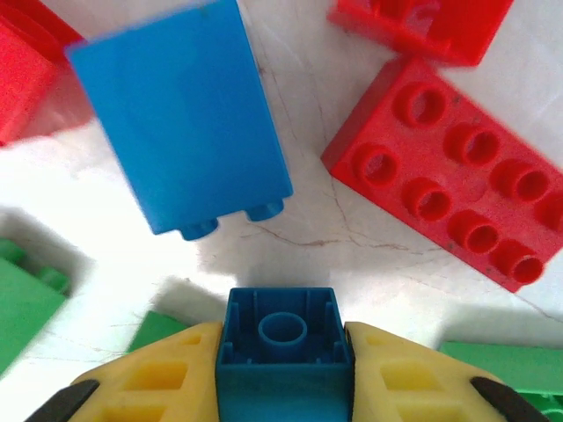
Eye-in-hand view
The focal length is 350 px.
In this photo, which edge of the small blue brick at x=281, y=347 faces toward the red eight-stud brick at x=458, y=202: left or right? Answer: right
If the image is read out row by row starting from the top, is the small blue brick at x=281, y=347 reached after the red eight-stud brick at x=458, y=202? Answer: yes
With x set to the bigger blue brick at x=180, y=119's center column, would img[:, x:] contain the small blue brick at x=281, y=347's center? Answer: yes
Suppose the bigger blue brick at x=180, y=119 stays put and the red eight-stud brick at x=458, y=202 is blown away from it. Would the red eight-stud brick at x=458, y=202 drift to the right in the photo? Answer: yes
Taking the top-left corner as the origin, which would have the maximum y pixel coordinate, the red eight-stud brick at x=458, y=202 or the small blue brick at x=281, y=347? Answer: the small blue brick
